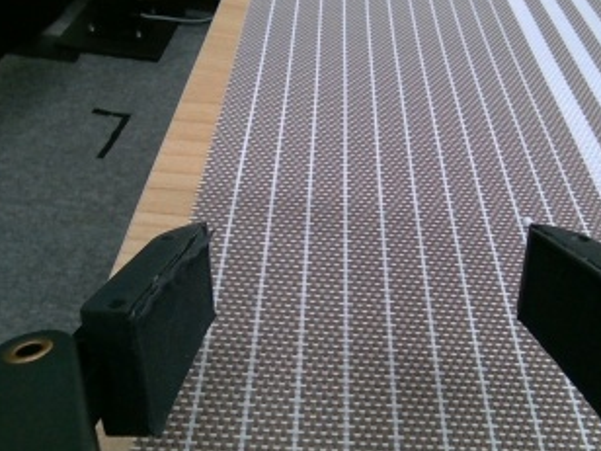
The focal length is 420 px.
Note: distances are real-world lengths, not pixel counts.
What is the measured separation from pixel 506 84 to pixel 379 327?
14.3 cm

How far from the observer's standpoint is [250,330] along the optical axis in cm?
12.3

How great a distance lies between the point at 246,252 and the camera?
137mm

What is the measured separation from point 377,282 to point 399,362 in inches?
1.01

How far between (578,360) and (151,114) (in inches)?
46.05

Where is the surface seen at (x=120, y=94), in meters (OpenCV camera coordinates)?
(-0.479, -0.349, 1.153)

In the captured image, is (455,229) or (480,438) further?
(455,229)

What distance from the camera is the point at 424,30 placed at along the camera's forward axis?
220 mm

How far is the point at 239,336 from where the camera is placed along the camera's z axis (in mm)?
122

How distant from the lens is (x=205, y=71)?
7.49 inches

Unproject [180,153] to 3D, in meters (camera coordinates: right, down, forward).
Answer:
(-0.045, -0.027, 0.161)

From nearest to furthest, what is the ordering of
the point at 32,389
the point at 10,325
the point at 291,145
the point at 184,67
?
the point at 32,389 → the point at 291,145 → the point at 10,325 → the point at 184,67

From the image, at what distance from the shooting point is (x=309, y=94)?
184mm

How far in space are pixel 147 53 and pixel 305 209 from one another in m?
1.280

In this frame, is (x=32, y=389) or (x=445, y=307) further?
(x=445, y=307)

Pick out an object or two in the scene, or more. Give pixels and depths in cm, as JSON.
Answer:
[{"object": "mat", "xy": [375, 186], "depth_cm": 15.5}]

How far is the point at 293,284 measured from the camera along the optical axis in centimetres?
13.2

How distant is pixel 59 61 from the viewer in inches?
47.69
